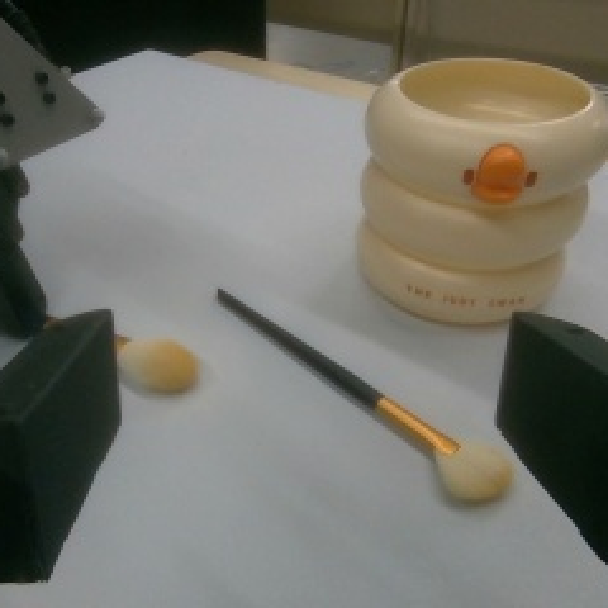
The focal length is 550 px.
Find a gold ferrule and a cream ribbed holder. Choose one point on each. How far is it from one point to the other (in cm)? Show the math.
Gold ferrule: pixel (409, 424), depth ≈ 21.6 cm
Cream ribbed holder: pixel (492, 130), depth ≈ 20.4 cm
Gap in the image plane ≈ 11.5 cm
Depth gap = 21.6 - 20.4 = 1.2 cm
Distance = sqrt(gap in the image plane^2 + depth gap^2) = sqrt(11.5^2 + 1.2^2) = 11.6 cm
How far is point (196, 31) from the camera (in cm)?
130.1
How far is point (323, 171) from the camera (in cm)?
39.2
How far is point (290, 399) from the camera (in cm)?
23.8
